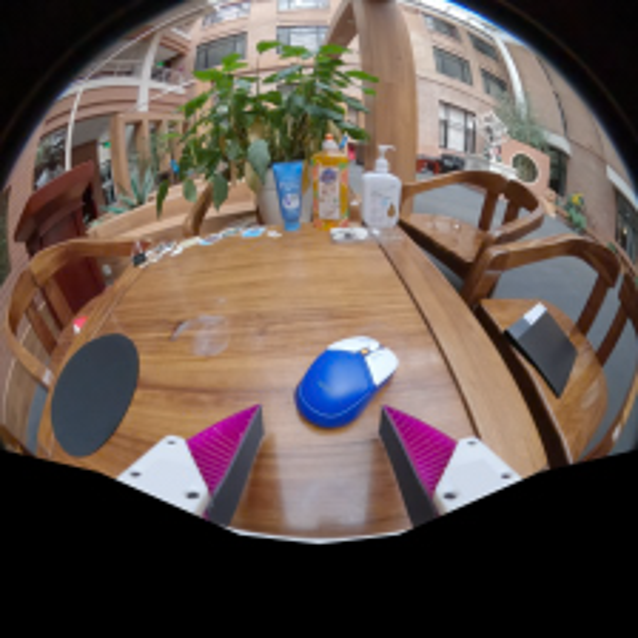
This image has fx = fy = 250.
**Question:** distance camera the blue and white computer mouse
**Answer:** The camera is 19.6 centimeters from the blue and white computer mouse.

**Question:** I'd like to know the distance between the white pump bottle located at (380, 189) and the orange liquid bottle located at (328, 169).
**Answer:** I get 12.0 centimeters.

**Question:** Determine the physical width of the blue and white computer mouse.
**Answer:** About 5.2 centimeters, judging by the image.

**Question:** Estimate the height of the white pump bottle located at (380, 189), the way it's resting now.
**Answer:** It stands 12.5 centimeters high.

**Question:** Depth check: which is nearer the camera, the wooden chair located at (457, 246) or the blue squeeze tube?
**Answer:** Looks like the blue squeeze tube.

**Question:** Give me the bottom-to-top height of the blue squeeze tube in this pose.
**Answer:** I'd say 15.0 centimeters.

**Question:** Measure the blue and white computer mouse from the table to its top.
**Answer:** It stands 4.1 centimeters high.

